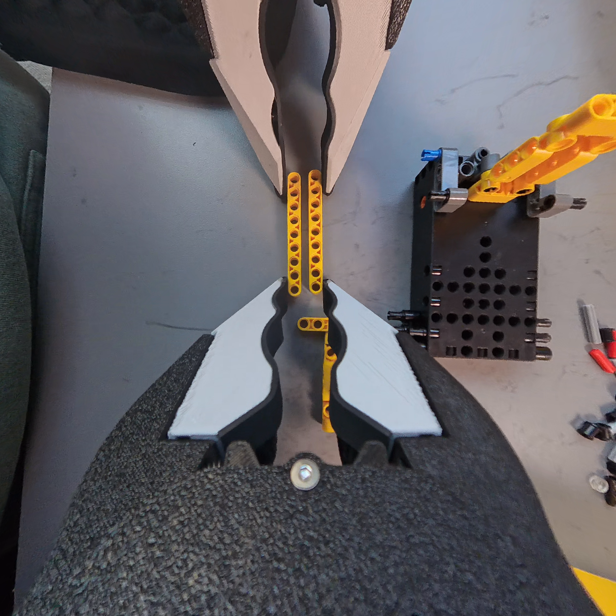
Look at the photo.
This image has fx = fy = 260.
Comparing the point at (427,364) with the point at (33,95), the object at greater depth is the point at (33,95).
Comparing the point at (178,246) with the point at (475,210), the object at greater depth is the point at (178,246).
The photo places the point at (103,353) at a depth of 0.152 m.
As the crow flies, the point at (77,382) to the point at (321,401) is 0.143 m.
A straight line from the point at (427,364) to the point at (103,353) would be 0.173 m long.
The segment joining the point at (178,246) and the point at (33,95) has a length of 0.136 m.
